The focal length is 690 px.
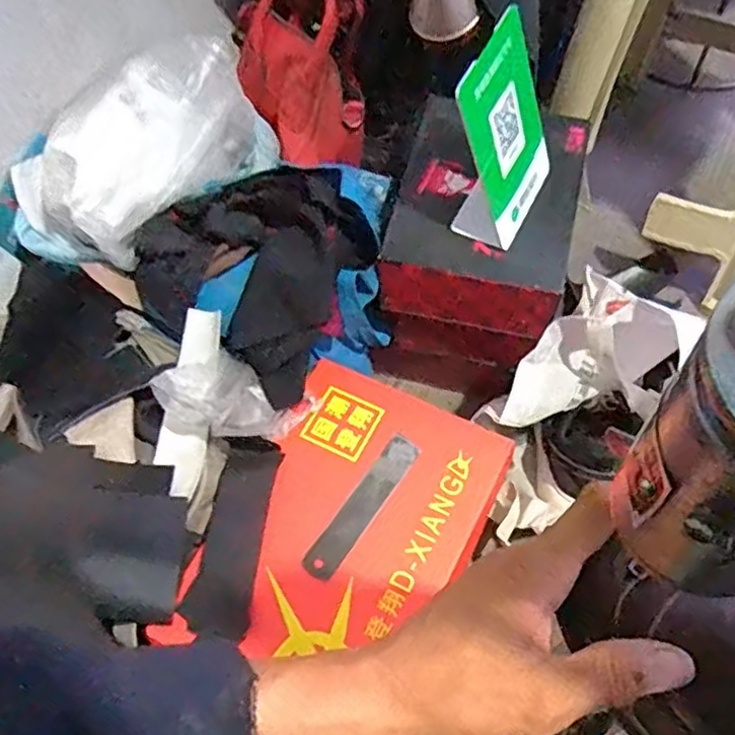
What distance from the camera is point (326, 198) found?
68.5 cm

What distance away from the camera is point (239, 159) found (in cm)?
84.6

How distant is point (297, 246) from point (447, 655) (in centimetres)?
49.0

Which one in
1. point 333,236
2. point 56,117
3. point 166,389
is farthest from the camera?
point 56,117

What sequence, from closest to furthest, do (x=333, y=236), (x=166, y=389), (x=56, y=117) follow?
1. (x=166, y=389)
2. (x=333, y=236)
3. (x=56, y=117)

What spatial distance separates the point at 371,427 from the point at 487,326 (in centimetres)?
15.3

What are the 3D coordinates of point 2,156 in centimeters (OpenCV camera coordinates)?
(-36.2, -20.6, 73.0)

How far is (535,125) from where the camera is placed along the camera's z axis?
0.63 metres

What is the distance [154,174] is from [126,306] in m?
0.13

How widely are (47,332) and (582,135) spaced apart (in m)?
0.57

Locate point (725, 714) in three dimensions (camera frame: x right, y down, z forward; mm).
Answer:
(163, 157, 290)

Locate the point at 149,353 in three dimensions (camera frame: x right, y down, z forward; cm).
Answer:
(-21.5, -1.2, 69.7)

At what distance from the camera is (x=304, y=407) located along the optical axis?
68.1cm

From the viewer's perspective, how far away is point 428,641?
0.888 feet

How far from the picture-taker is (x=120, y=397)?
0.70 meters

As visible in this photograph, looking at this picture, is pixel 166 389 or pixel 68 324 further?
pixel 68 324

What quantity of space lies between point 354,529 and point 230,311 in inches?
9.56

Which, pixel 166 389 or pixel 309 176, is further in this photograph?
pixel 309 176

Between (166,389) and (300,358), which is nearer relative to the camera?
(166,389)

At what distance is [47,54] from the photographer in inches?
28.48

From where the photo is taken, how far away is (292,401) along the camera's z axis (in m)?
0.68

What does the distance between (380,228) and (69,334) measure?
33.7 centimetres

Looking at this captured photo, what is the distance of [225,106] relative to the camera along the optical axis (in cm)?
74.6
